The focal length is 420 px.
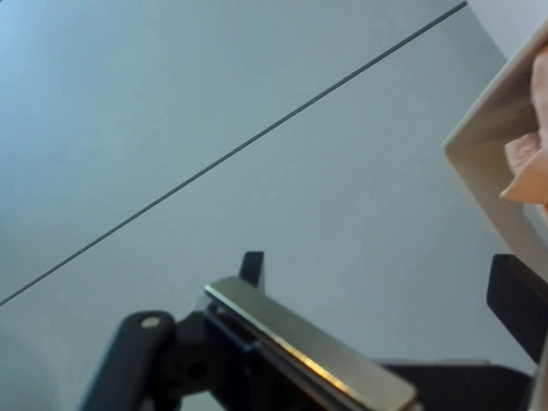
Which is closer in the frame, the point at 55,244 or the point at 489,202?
the point at 489,202

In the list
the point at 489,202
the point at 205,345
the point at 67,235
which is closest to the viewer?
the point at 205,345

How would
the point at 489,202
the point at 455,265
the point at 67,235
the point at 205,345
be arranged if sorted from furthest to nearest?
the point at 67,235 > the point at 455,265 > the point at 489,202 > the point at 205,345

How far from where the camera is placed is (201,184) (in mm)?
722

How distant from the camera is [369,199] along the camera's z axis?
62.7 centimetres

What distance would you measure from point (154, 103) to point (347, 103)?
0.341 meters

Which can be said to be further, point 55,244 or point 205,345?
point 55,244

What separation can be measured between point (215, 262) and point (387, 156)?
1.067 feet

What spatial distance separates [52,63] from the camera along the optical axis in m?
0.790

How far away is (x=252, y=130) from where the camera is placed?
0.704 metres

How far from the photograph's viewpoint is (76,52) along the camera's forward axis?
782mm

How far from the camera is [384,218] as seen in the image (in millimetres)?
617

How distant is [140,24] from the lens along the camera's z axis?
755mm

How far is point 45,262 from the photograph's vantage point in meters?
0.800

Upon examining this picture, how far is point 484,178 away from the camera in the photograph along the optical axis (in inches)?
16.06

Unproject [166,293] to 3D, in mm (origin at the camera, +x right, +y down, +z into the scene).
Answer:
(-183, 151, 730)

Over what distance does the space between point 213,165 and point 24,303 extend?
1.478 feet

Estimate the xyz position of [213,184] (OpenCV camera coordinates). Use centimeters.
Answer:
(-10.2, -3.5, 71.4)

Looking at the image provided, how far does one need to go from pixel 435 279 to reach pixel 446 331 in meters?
0.076

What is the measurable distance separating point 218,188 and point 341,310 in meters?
0.282

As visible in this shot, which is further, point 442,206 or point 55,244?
point 55,244

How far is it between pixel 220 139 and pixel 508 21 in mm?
452

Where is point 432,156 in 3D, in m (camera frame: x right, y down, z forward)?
(0.234, -0.072, 0.607)
